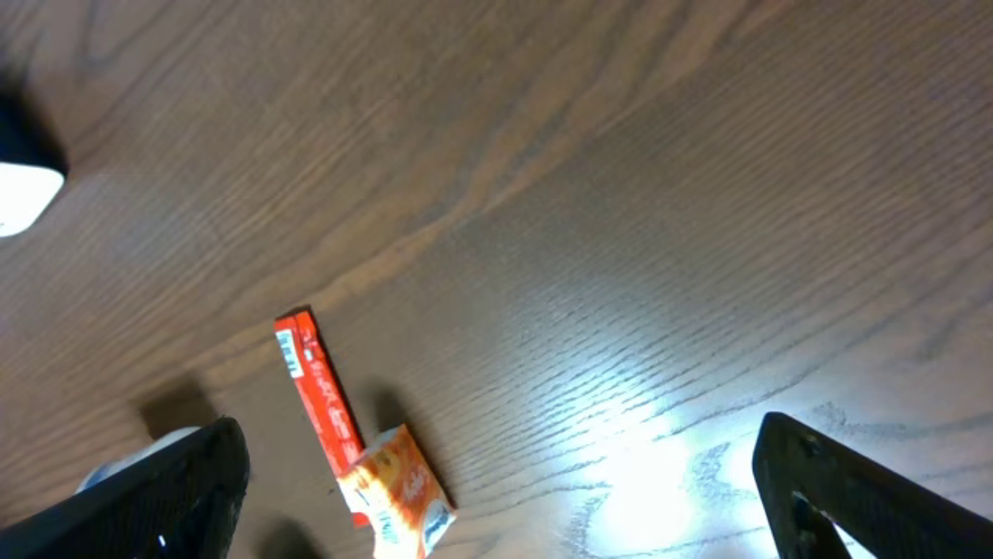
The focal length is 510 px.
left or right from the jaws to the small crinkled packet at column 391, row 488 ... left
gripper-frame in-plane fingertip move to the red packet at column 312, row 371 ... 0.122 metres left, then 0.127 metres down
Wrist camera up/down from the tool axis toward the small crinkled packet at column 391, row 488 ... down
